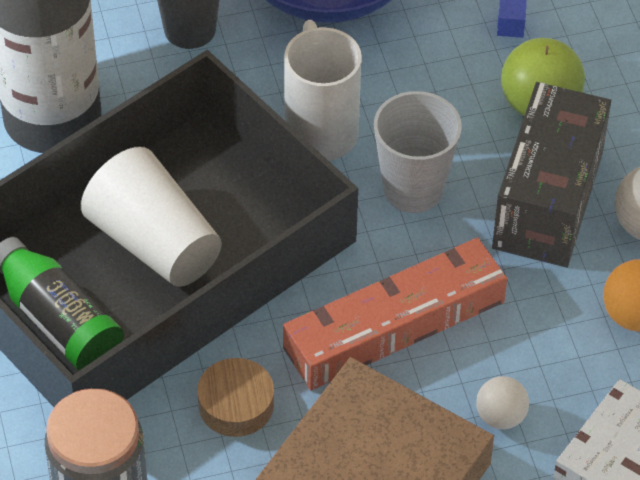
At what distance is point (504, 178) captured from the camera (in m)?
2.036

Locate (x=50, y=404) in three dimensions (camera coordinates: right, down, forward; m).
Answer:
(-0.220, 0.135, 1.990)

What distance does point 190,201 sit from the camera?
80.38 inches

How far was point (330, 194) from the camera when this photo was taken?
6.786 ft

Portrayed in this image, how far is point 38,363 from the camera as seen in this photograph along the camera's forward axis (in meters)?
1.955

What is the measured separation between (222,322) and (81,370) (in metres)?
0.150

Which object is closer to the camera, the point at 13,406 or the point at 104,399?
the point at 104,399

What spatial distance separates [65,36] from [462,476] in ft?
1.633

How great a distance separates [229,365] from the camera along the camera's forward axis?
1987mm

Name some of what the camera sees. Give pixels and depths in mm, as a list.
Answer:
- mug [323,89]: 2064 mm
- cup [416,148]: 2121 mm

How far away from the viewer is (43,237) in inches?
82.16

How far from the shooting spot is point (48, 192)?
82.07 inches

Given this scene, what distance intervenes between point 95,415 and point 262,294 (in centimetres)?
24.1

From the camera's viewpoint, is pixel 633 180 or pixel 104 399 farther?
pixel 633 180

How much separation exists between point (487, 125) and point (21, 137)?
413mm

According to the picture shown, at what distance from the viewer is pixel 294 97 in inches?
82.24

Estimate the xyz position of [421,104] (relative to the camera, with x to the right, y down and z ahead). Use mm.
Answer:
(87, -116, 2083)
